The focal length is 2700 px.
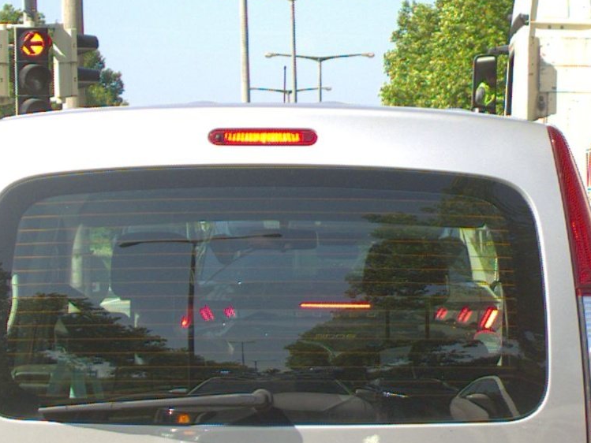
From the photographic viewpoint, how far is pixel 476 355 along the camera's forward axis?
632 centimetres

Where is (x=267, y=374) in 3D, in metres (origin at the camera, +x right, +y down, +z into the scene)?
(-0.07, 0.35, 6.25)

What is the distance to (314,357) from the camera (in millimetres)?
5690

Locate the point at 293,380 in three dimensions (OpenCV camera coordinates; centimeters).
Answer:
(0, 34, 579)

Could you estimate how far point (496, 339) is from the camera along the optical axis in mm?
5832

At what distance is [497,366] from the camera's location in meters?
6.33

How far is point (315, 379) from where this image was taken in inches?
225

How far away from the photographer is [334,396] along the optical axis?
223 inches

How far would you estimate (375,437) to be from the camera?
5.75 metres

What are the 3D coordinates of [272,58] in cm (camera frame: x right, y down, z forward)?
(-51, -361, 6040)

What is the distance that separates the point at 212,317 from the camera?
305 inches

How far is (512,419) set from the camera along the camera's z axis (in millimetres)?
5735
